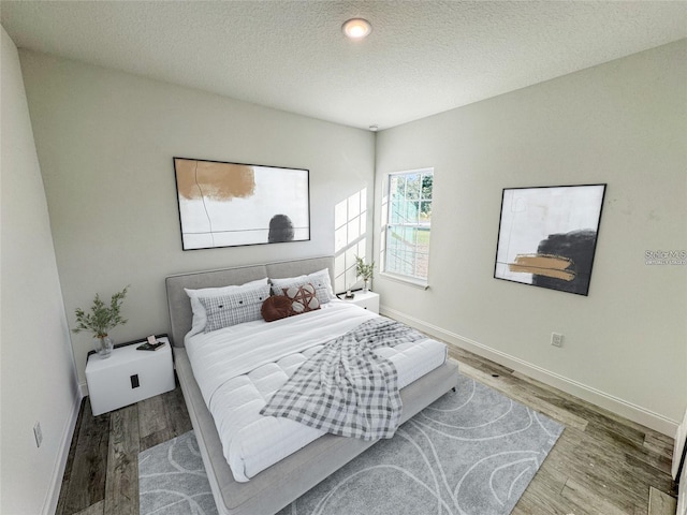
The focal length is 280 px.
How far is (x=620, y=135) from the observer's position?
6.98ft

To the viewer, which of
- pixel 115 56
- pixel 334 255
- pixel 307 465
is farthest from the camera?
pixel 334 255

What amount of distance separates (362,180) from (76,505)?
13.0 ft

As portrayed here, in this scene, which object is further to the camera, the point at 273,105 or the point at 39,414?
the point at 273,105

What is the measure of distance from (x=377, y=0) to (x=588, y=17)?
1.25 m

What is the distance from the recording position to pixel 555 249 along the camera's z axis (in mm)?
2502

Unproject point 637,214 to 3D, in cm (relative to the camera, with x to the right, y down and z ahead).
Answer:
(219, -32, 210)

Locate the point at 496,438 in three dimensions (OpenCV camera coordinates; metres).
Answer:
(1.11, 1.31, 2.04)

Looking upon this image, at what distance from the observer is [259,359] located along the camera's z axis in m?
2.07

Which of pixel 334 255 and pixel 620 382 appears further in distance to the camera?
pixel 334 255

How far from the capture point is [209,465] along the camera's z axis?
1.52 metres

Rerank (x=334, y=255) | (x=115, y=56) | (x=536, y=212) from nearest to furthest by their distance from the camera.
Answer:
(x=115, y=56)
(x=536, y=212)
(x=334, y=255)

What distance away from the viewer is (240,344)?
229 cm

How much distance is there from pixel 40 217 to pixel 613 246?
4.30 m

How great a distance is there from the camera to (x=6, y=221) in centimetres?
153

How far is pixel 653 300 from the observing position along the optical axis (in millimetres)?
2086

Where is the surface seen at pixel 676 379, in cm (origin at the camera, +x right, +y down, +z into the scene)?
(242, 88, 204)

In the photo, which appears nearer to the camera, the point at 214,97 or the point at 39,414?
the point at 39,414

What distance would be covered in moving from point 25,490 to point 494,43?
3.60m

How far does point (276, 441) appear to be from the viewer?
1470mm

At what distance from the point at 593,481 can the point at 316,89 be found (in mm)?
3580

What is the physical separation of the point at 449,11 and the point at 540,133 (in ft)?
4.99

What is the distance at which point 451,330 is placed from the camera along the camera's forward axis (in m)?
3.47
